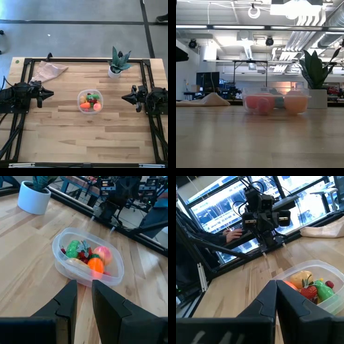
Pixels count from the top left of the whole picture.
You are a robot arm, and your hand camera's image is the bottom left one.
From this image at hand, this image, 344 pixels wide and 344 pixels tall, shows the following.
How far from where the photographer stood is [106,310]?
0.251ft

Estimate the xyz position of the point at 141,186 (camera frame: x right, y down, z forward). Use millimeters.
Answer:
(191, -246, 516)

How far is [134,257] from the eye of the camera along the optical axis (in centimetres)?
56.5

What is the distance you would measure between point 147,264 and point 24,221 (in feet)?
1.479

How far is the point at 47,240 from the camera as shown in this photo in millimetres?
399

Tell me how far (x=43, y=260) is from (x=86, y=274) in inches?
4.17

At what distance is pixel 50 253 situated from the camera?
360 millimetres

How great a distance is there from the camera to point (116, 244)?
0.598 metres

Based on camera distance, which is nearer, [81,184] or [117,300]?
[117,300]

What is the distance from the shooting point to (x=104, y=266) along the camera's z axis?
385 millimetres

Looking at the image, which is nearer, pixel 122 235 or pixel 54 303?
pixel 54 303

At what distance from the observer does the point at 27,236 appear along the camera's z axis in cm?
37.2

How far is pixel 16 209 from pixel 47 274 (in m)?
0.283

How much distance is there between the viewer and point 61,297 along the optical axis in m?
0.076

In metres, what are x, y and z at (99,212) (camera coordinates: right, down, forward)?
(0.073, -0.220, 0.703)

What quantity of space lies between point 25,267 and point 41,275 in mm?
33

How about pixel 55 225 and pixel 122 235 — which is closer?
pixel 55 225

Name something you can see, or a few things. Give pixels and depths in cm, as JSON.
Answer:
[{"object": "tupperware", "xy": [59, 256], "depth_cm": 30.5}]
